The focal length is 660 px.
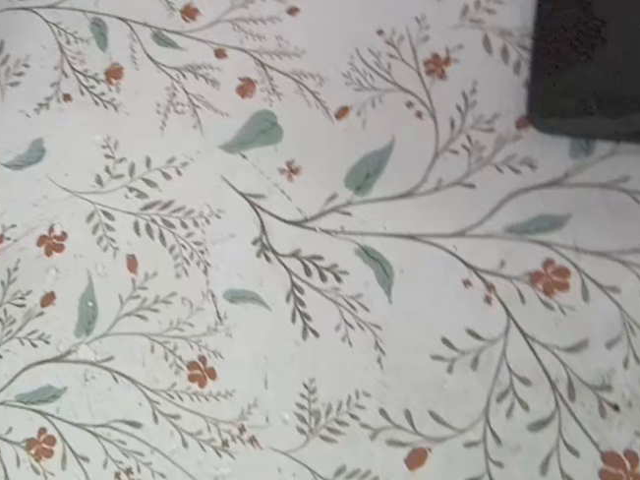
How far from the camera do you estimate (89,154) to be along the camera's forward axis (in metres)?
0.34

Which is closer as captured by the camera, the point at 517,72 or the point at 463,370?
the point at 463,370

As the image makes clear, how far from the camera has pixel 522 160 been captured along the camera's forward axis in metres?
0.33

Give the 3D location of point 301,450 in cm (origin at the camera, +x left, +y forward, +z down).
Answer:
(1.2, 31.2, 8.7)

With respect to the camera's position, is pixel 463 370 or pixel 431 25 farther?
pixel 431 25

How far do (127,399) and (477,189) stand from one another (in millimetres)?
192

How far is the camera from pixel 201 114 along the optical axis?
1.125 feet

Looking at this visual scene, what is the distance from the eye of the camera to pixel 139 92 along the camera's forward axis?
348mm

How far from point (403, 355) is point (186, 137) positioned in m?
0.15

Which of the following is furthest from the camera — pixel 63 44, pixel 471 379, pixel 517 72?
pixel 63 44

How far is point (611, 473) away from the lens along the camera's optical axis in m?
0.30

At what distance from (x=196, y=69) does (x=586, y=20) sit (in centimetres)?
19.2

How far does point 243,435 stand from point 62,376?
96mm

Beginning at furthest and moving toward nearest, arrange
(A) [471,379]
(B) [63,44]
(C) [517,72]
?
(B) [63,44]
(C) [517,72]
(A) [471,379]

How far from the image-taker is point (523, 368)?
311 millimetres

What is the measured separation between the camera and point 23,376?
328mm

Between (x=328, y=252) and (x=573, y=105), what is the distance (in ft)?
0.42

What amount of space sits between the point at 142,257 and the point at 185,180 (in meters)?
0.04

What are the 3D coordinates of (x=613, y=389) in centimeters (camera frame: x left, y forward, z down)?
(-11.7, 30.7, 5.5)

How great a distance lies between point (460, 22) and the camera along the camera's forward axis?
1.110ft

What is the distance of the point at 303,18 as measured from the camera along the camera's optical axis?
346 millimetres

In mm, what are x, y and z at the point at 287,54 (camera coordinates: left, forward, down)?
(19, 343, -93)
